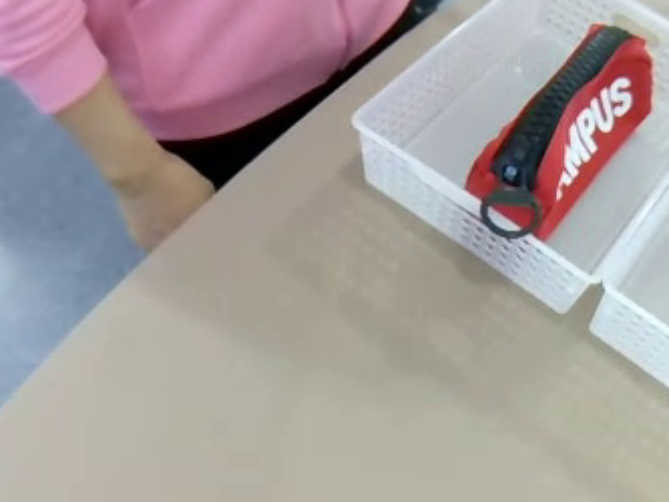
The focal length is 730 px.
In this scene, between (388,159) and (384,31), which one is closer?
(388,159)

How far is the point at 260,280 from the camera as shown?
54.4 centimetres

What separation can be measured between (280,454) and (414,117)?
29.1 centimetres

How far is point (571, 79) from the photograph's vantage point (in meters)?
0.513

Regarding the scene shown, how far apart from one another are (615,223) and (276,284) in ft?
0.918

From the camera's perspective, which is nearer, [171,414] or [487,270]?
[171,414]

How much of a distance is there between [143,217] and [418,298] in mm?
271

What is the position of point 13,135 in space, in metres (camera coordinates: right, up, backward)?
(-0.872, 0.326, -1.837)

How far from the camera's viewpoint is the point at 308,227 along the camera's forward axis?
0.568 meters

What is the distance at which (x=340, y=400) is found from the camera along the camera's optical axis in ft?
1.622

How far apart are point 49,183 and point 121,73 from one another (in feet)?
3.992

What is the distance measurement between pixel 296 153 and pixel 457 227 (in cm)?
15.3

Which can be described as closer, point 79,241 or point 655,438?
point 655,438

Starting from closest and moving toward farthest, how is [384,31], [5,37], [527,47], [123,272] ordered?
[5,37]
[527,47]
[384,31]
[123,272]

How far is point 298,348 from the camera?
0.515 m

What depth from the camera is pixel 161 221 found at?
656 mm

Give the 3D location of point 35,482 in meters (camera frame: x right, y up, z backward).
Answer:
(-0.214, -0.155, -0.464)

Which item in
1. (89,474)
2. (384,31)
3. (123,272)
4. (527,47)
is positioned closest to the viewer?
(89,474)

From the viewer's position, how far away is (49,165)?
1778 millimetres

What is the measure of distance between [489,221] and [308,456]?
0.654ft

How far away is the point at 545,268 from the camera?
49.3cm

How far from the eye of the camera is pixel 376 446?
47.7 cm

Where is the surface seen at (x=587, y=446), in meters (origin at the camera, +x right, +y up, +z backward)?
(0.176, -0.135, -0.473)
